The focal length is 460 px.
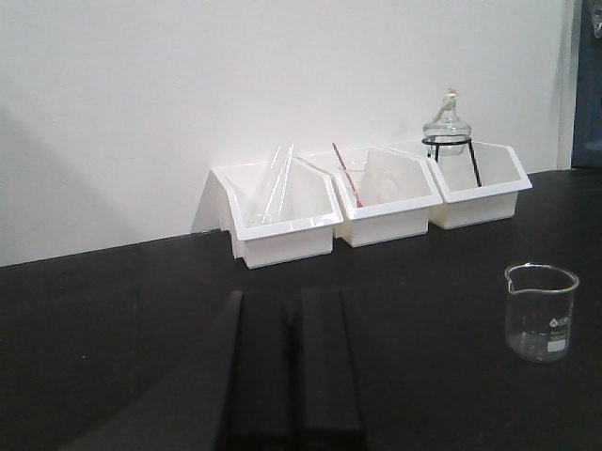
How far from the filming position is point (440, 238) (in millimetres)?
701

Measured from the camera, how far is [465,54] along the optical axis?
0.90m

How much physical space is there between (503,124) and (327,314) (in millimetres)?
989

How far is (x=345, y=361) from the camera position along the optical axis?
0.09 m

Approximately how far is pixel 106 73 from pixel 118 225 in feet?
0.81

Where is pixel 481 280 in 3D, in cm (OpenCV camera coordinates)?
(22.9, 9.1, 56.2)

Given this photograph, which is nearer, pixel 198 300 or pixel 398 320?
pixel 398 320

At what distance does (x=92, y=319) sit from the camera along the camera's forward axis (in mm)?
553

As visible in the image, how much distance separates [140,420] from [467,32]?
3.176 feet

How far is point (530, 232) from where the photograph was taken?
69.6 cm

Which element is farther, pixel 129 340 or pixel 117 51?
pixel 117 51

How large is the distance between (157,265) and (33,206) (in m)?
0.23

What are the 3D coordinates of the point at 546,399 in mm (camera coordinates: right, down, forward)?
(199, 152, 364)

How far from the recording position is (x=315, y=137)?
0.85 meters

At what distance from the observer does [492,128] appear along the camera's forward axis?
96.3 cm

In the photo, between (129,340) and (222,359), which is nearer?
(222,359)

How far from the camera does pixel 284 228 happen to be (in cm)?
63.2
